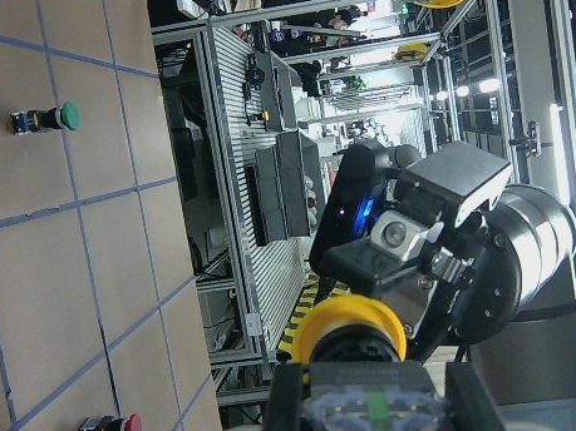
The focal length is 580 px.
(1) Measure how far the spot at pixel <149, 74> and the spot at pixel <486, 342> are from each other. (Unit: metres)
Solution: 1.090 m
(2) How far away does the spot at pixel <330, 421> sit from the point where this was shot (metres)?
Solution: 0.132 m
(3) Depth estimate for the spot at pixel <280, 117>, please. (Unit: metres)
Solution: 2.633 m
